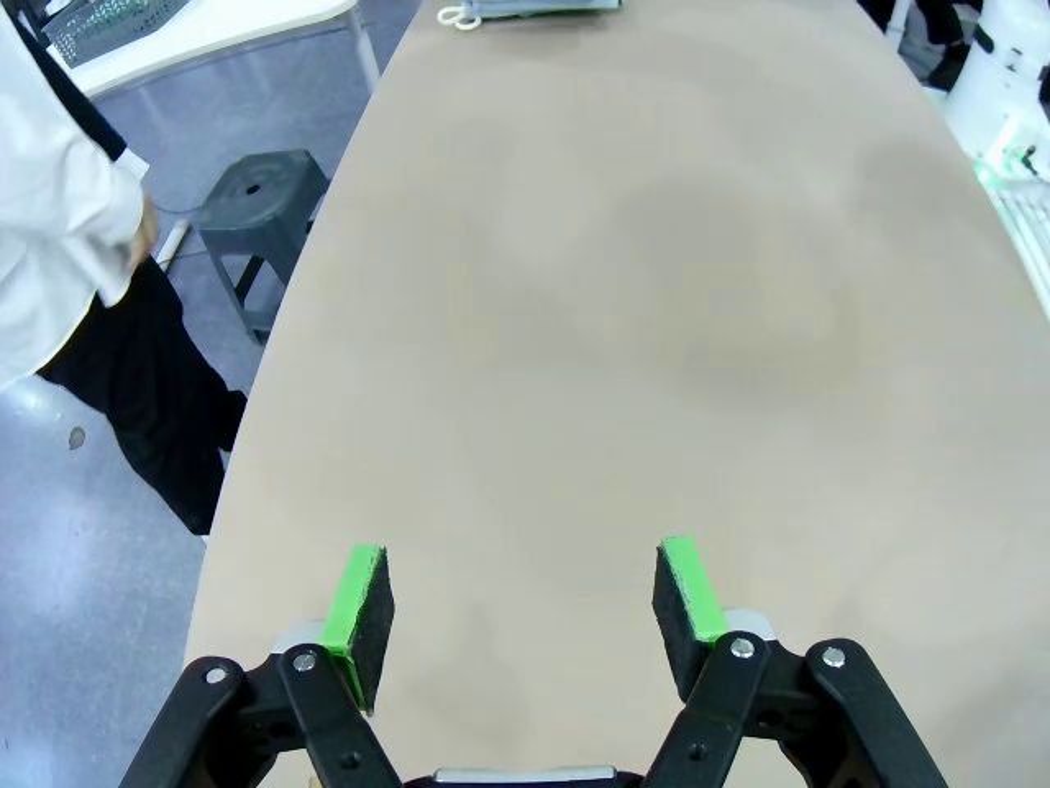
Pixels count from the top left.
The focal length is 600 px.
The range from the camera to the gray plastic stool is 116.8 cm.
